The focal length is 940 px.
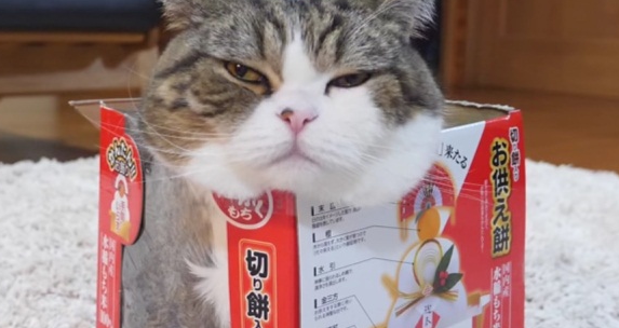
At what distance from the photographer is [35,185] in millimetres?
1773

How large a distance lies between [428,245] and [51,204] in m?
1.06

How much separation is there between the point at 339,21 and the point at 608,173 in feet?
5.03

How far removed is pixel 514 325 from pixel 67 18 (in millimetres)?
1502

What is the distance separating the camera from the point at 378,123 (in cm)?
65

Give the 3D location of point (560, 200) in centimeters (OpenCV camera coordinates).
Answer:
(47, 7, 177)

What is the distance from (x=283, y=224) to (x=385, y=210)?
0.27 feet

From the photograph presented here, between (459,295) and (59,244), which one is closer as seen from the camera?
(459,295)

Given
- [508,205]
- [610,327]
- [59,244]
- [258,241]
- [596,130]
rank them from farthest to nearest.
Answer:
[596,130], [59,244], [610,327], [508,205], [258,241]

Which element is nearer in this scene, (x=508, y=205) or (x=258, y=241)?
(x=258, y=241)

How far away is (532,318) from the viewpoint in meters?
1.11

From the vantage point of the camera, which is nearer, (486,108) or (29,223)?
(486,108)

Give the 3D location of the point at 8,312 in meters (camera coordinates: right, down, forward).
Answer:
(-0.34, 0.17, 1.06)

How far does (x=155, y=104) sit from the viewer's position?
70 cm

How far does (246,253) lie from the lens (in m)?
0.64

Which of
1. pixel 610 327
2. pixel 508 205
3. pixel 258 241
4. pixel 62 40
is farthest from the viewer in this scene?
pixel 62 40

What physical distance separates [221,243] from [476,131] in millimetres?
216

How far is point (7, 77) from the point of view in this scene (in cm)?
212

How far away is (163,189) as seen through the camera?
0.71m

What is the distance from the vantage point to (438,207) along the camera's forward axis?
70 cm

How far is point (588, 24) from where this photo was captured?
419cm

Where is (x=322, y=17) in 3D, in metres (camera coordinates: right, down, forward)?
(0.01, -0.10, 0.67)

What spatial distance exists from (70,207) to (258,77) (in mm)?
1032
